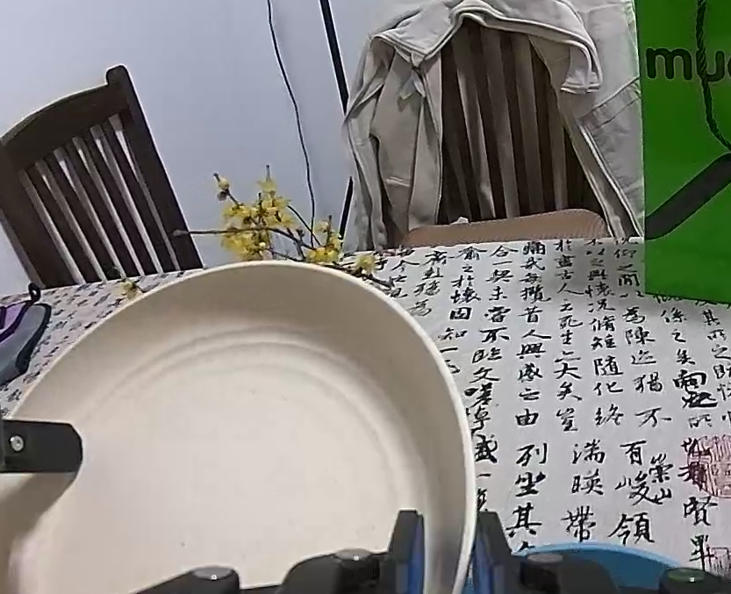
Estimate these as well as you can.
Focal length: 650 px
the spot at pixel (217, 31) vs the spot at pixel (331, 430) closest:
The spot at pixel (331, 430)
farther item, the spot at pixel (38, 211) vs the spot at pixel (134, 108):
The spot at pixel (134, 108)
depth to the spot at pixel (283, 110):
1.88 m
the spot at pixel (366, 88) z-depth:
1.21 m
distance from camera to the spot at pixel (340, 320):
0.20 m
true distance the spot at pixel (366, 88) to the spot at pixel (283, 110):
0.73 m
